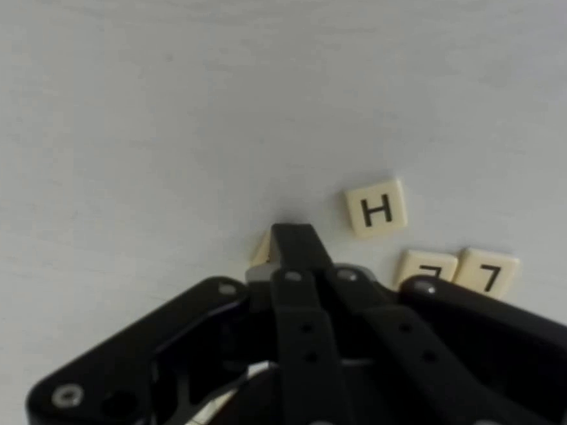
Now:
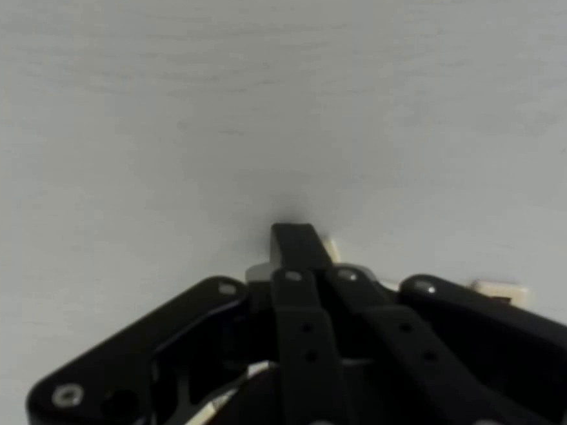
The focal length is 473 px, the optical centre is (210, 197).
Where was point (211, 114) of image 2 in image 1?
[194, 44]
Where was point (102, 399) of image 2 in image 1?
on the gripper
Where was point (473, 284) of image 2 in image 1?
[463, 251]
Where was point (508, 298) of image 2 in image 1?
[498, 268]
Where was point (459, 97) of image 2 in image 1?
[463, 43]
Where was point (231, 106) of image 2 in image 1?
[215, 37]
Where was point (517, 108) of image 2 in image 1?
[524, 60]
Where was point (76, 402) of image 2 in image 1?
on the gripper
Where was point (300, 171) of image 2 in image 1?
[286, 114]
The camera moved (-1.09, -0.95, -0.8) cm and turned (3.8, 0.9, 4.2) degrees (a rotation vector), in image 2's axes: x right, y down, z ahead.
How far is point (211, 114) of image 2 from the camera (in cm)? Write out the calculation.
In image 1: (194, 44)
Lens distortion: small
Corrected for the turn = (194, 44) rotated by (-3.8, -0.9, -4.2) degrees = (177, 80)
Parallax in x = 177 - 211 = -34 px
Pixels from centre = 177 - 210 = -33 px
Depth = (focal length * move right - pixels from centre * move ahead) / parallax = (473 * (-1.09) - (-33) * (-0.8)) / (-34) = (-515.57 - 26.4) / (-34) = -541.97 / (-34) = 15.9 cm
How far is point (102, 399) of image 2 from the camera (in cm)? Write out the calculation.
In image 1: it moves with the camera, so can't triangulate
Depth: about 8.5 cm
